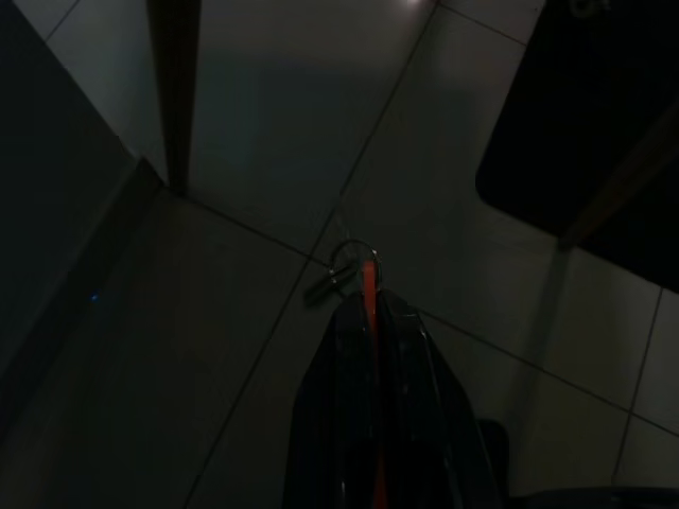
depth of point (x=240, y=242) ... 0.688 m.
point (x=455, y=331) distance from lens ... 0.696 m.
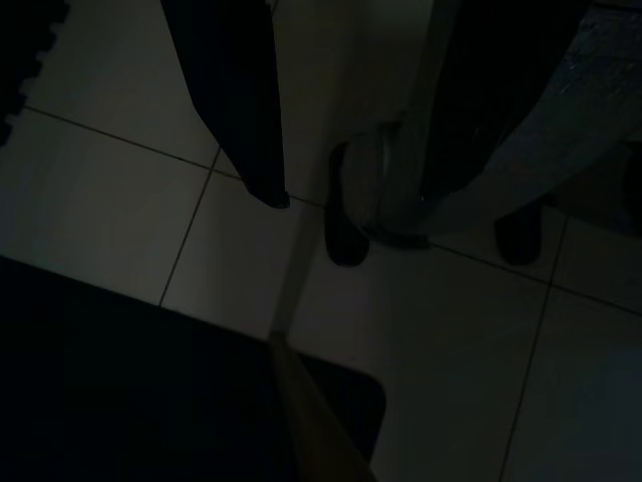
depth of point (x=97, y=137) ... 0.667 m.
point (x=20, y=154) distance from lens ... 0.662 m.
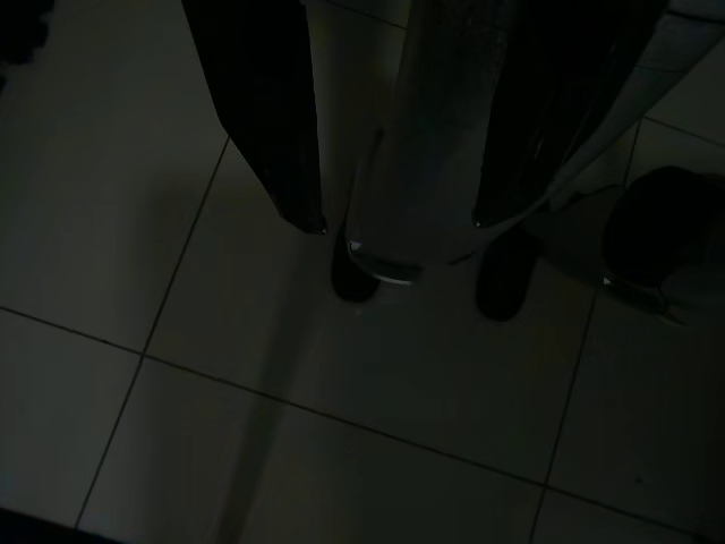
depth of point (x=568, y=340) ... 0.663 m.
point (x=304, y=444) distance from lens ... 0.637 m.
